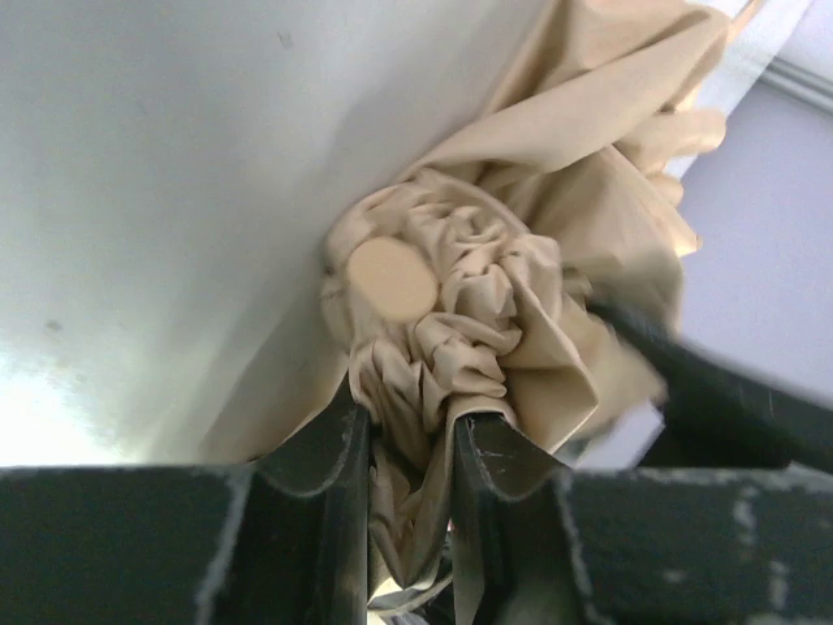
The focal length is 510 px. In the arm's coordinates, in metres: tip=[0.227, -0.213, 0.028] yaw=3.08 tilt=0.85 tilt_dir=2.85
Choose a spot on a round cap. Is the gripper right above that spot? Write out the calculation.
Round cap: at (391, 280)
Where the gripper would land: (355, 323)
Error right in the image ≈ 0.002 m
Error up in the image ≈ 0.038 m
Image right, in the arm's axes = (cos(yaw), sin(yaw)) = (cos(3.08), sin(3.08)) = (-0.998, 0.062)
Image up, in the arm's axes = (-sin(yaw), cos(yaw)) = (-0.062, -0.998)
Move = error right * image right + error up * image up = 0.002 * (-0.998, 0.062) + 0.038 * (-0.062, -0.998) = (-0.004, -0.038) m
New position = tip + move = (0.227, -0.213) + (-0.004, -0.038) = (0.223, -0.251) m
Length of the move = sqrt((-0.004)^2 + (-0.038)^2) = 0.038 m
Lined up (within 0.02 m)? 0.038 >= 0.02, so no
